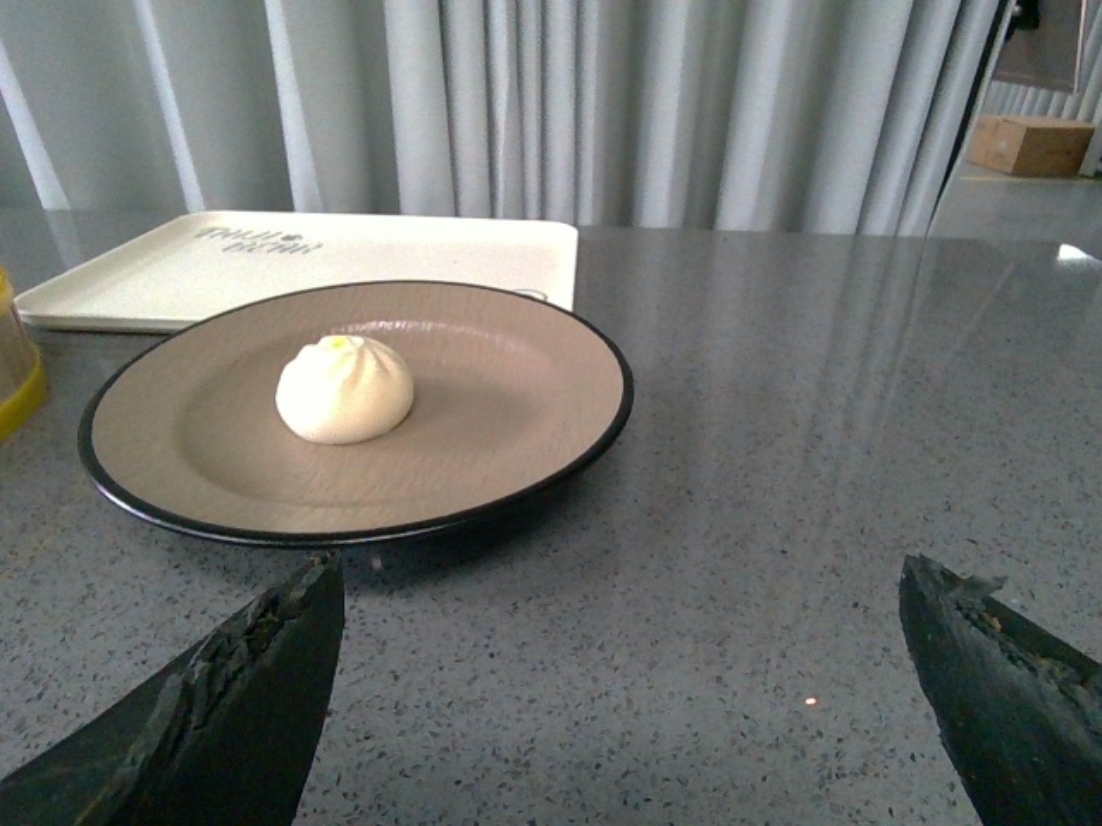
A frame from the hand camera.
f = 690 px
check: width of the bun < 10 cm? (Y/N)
Y
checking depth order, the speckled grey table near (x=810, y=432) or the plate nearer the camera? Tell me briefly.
The plate, I think.
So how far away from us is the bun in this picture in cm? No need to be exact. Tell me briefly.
Estimated at 29 cm.
